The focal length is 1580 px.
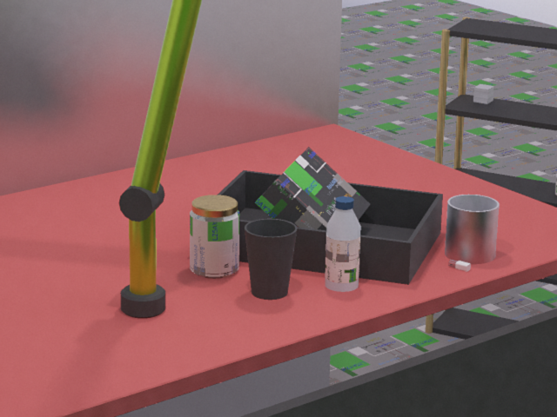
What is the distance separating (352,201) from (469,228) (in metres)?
0.253

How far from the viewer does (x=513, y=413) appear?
2.230 meters

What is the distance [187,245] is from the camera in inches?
109.58

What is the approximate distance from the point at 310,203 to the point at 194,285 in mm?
252

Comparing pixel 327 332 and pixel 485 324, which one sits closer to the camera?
pixel 327 332

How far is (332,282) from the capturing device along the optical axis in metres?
2.601

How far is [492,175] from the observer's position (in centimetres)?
451.4

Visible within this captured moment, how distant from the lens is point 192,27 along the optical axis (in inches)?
91.58

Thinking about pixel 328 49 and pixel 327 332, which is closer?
pixel 327 332

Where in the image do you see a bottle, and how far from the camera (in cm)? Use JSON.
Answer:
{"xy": [343, 248], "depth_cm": 257.4}

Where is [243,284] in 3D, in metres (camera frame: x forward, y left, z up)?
(2.621, 0.059, -0.127)

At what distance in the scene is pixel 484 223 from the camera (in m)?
2.702

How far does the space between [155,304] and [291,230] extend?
261mm

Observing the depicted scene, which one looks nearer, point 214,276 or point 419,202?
point 214,276

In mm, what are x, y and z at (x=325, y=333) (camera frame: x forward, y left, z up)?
(2450, -74, -194)

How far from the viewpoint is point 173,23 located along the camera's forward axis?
231.9 centimetres

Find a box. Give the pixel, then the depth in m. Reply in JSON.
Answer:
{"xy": [308, 193], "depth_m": 2.725}

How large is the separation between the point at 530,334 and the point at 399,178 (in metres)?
0.981

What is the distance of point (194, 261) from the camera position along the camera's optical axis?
8.667ft
